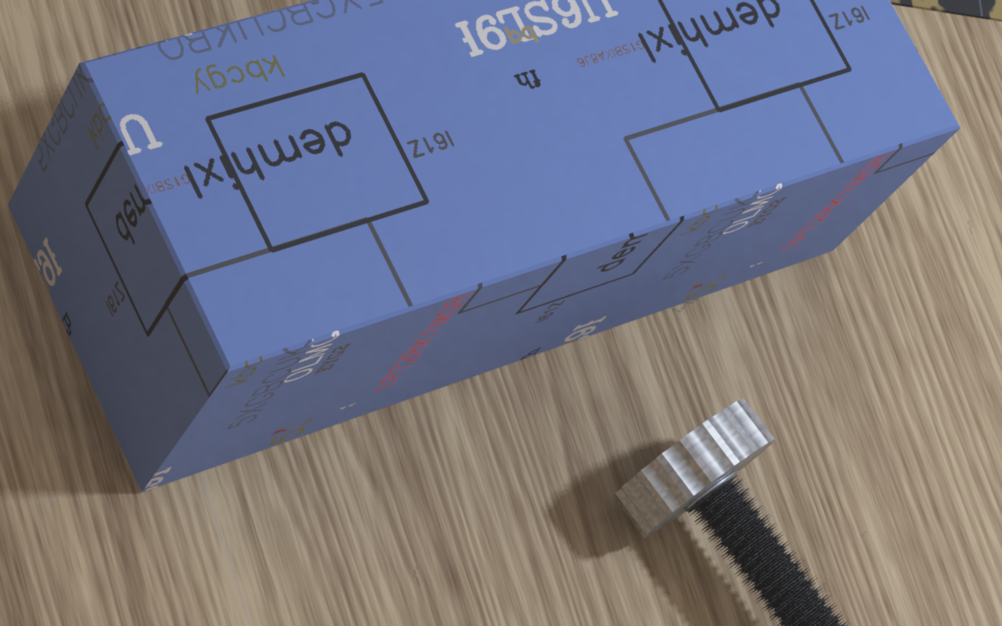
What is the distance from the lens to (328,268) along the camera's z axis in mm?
647

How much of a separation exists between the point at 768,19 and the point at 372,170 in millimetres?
114

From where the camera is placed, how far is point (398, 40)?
26.70 inches

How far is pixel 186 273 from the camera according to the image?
0.63m

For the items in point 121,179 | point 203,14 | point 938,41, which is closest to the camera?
point 121,179

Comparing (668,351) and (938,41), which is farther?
(938,41)

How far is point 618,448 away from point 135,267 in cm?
14.1

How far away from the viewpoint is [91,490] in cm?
68.2

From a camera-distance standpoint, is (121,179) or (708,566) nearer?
(121,179)

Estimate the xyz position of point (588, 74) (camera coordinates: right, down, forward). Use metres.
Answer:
(0.020, -0.054, 0.693)

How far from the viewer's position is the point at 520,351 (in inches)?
28.68

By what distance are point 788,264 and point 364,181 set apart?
0.15m

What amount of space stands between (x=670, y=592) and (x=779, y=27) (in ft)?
0.44

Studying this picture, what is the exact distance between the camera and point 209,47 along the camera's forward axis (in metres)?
0.66

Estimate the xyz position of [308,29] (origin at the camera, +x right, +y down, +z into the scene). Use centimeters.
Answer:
(-4.2, -6.2, 67.1)

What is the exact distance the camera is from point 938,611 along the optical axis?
750mm

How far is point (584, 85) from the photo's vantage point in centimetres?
69.1
